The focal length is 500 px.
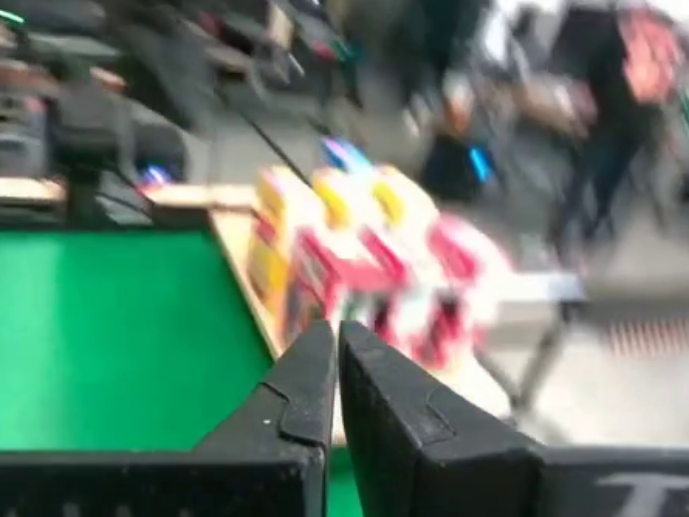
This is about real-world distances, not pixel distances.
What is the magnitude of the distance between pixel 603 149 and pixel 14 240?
11.212 feet

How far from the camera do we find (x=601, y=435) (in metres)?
1.81

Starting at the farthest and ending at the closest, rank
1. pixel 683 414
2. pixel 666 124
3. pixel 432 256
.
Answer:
pixel 666 124 → pixel 683 414 → pixel 432 256

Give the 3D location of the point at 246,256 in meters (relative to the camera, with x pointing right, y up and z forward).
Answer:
(-0.115, 0.003, 0.582)

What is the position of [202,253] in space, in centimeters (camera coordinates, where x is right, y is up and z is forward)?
(-19.1, 0.7, 65.9)

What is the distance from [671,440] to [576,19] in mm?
2647

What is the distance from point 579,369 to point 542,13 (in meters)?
2.67

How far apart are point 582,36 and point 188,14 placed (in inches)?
140.37

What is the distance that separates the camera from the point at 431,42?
4.89 meters

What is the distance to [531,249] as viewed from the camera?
10.754 ft

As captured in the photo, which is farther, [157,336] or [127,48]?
[157,336]

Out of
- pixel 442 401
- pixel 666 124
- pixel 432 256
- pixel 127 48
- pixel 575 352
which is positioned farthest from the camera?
pixel 666 124

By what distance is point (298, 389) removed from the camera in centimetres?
7.3

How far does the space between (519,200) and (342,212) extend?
12.165 feet

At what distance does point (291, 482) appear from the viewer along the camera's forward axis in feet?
0.11

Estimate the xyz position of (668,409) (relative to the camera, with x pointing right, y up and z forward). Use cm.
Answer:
(124.2, -58.3, 204.6)

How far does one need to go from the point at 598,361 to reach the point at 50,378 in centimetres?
230.5

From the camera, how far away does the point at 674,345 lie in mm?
2548

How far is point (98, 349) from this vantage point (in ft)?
1.49

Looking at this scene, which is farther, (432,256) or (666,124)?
(666,124)

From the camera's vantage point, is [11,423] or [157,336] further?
[157,336]

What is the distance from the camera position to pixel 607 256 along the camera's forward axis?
3394 mm

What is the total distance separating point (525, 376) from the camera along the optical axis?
2.04 m
